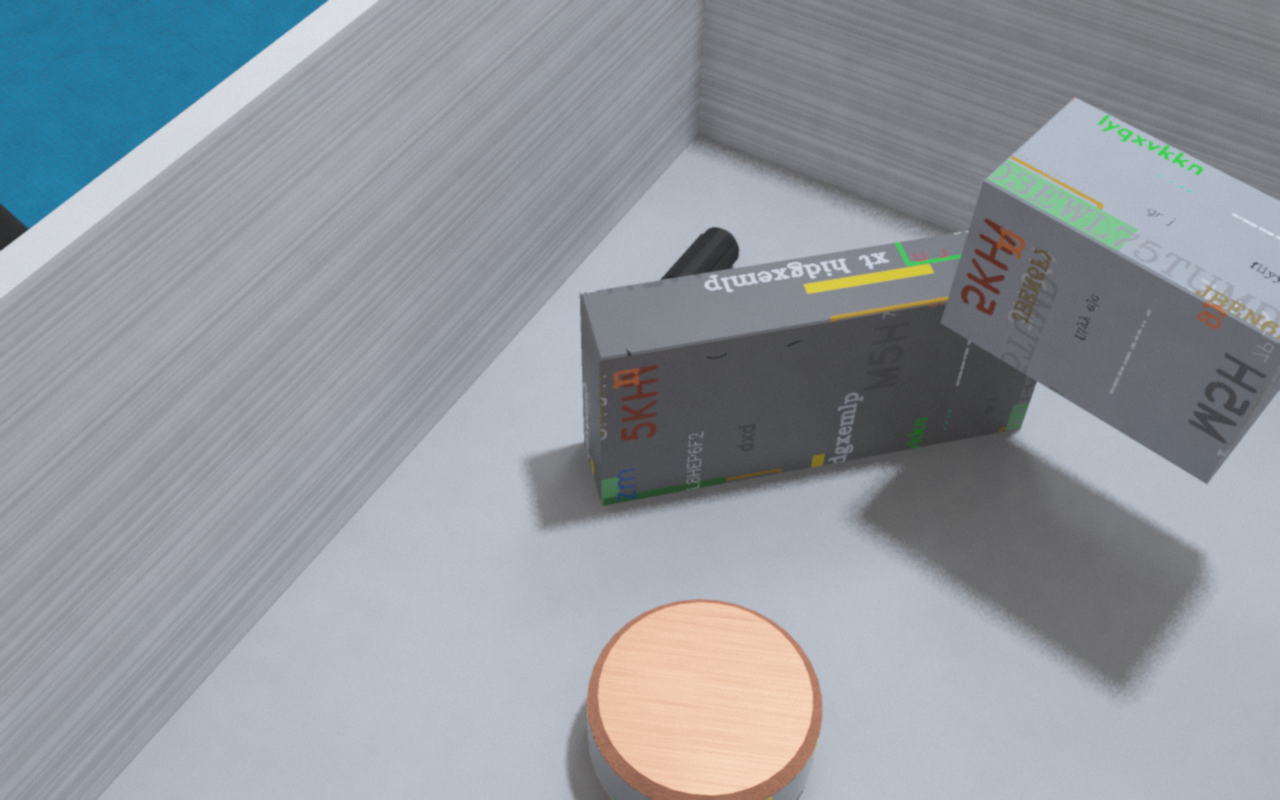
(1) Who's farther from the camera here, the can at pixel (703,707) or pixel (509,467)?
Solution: pixel (509,467)
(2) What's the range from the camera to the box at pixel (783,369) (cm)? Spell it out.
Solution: fifty-six centimetres
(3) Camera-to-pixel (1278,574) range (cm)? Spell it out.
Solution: fifty-eight centimetres
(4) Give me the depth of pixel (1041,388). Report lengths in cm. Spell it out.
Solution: sixty-five centimetres
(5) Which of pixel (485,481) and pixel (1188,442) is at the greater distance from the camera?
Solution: pixel (485,481)
